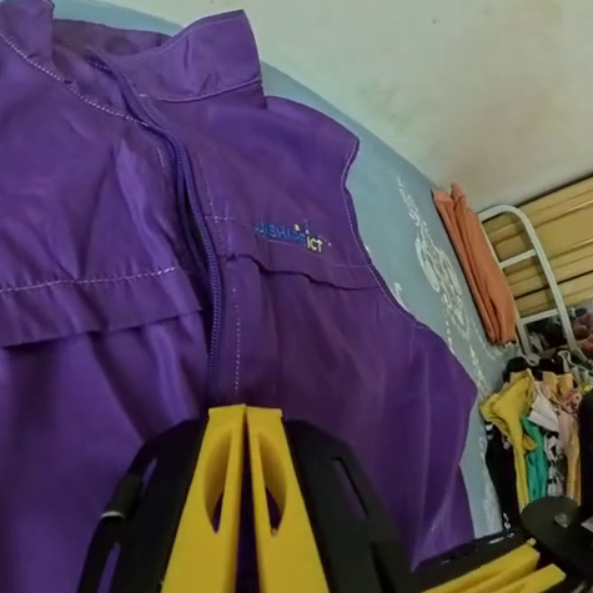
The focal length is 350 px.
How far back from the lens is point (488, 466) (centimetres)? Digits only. 62.8
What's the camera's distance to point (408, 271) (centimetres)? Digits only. 64.2
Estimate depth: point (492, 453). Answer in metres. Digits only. 0.633
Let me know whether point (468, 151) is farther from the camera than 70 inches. no
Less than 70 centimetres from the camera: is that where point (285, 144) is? yes
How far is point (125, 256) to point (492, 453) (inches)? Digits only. 29.8
